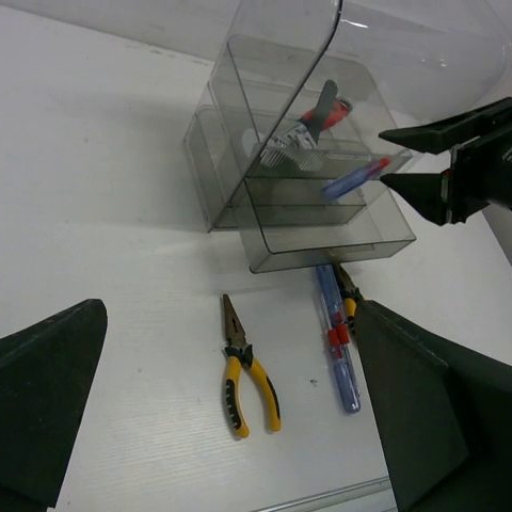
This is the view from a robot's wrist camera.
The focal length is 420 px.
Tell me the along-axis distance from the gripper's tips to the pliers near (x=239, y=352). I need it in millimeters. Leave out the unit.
132
